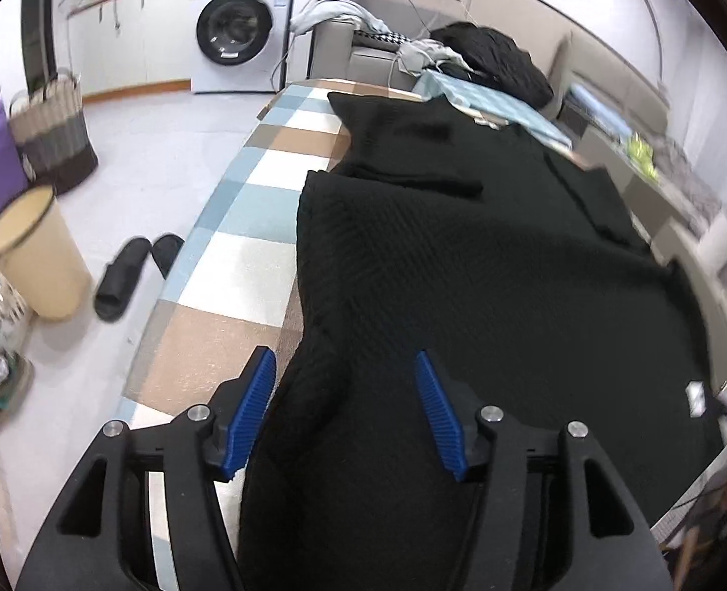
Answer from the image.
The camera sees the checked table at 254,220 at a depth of 248 millimetres.
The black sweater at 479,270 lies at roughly 228 millimetres from the camera.
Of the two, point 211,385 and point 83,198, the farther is point 83,198.
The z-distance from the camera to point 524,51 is 1399 millimetres.
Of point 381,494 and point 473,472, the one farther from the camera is point 381,494.
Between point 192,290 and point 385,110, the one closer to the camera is point 192,290.
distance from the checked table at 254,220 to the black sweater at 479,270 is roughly 190 millimetres
